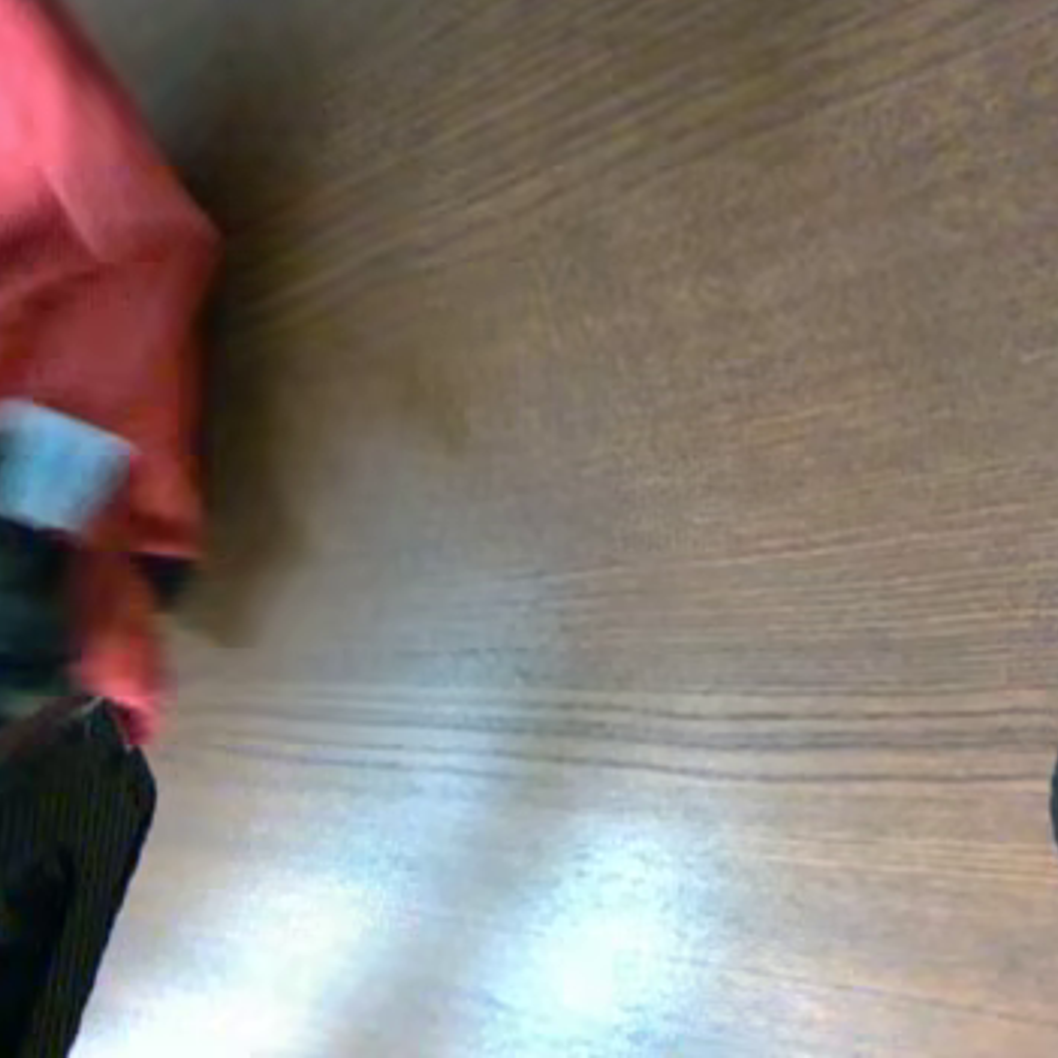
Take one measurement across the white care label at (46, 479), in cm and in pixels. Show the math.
True size ≈ 3.3 cm
Endpoints: (32, 523), (67, 417)
Size in pixels = √((67 − 32)² + (523 − 417)²) = 112 px
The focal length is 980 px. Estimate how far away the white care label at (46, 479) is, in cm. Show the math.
Distance from the camera = focal length × true size / size in pixels = 980 × 3.3 / 112 = 28.9 cm
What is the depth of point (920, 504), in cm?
23.7
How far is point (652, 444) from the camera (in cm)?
27.2
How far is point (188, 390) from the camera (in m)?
0.358
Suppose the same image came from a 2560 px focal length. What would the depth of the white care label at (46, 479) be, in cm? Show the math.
Distance from the camera = focal length × true size / size in pixels = 2560 × 3.3 / 112 = 75.4 cm
